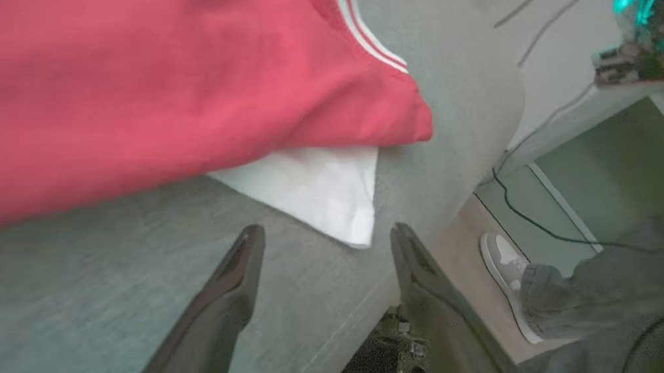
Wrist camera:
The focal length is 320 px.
Q1. Determine whether pixel (102,333) or pixel (334,272) is closer to the camera.
A1. pixel (102,333)

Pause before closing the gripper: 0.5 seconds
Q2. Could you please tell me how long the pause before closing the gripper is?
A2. The pause before closing the gripper is 0.5 seconds.

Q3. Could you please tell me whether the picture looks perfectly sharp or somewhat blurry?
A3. Somewhat blurry

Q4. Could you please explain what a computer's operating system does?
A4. An operating system manages a computer's hardware and lets other programs run on it.

Q5. Which has the larger depth value, the spot seen at (319,187) or pixel (447,355)?
A5. the spot seen at (319,187)

Q6. How far from pixel (292,114) is pixel (447,355)? Report lengths in cm. Round it.
A6. around 11cm

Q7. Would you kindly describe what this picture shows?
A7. A gripper with two dark fingers is over a grey surface holding a red garment with a white cloth poking out from under it, while a person's leg and shoe can be seen at the right.

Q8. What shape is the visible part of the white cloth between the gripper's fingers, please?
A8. Roughly triangular

